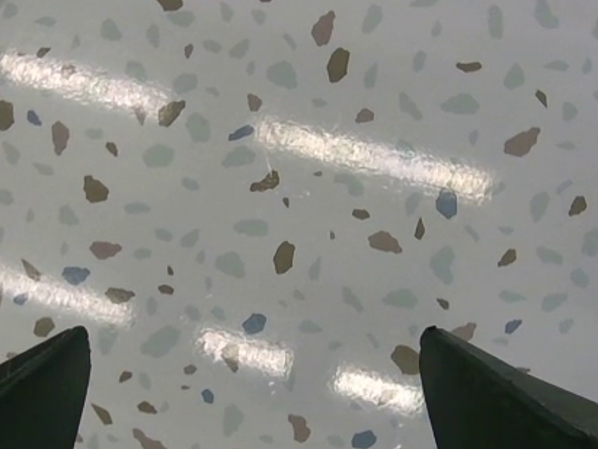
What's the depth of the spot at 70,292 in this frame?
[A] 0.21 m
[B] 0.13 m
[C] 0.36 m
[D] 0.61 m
C
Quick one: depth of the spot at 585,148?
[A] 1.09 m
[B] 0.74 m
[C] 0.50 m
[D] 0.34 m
D
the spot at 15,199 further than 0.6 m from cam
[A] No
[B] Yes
A
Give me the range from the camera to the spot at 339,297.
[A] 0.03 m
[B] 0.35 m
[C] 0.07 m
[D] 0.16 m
B
